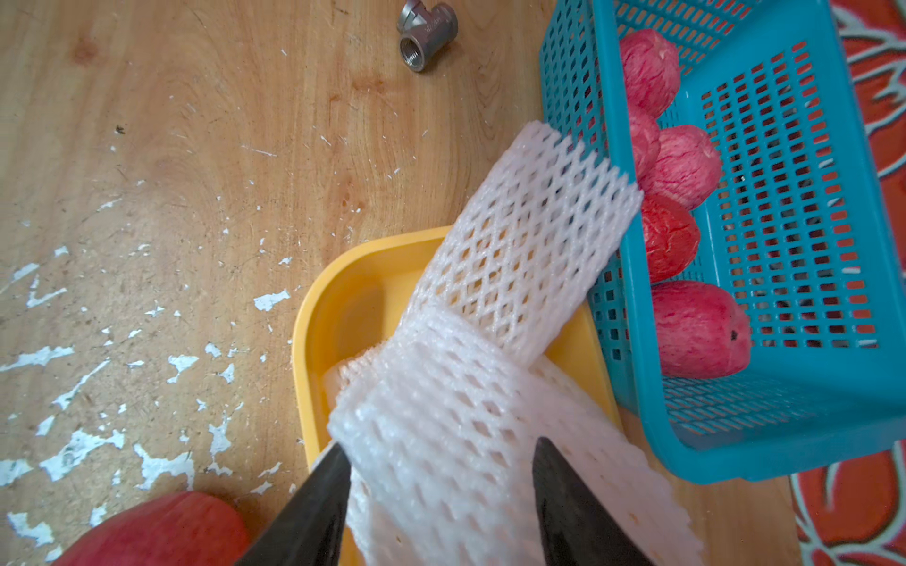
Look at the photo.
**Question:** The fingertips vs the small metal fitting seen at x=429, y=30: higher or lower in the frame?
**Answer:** lower

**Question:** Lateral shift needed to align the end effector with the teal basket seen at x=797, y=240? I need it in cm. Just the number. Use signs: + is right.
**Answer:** +30.8

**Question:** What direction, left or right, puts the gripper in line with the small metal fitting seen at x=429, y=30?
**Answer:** left

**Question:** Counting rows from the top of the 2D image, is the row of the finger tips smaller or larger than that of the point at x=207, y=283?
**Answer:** larger

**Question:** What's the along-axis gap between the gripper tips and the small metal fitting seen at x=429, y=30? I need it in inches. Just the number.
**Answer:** 9.2

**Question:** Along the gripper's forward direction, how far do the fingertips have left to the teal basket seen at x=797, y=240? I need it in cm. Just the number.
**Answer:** 20.1

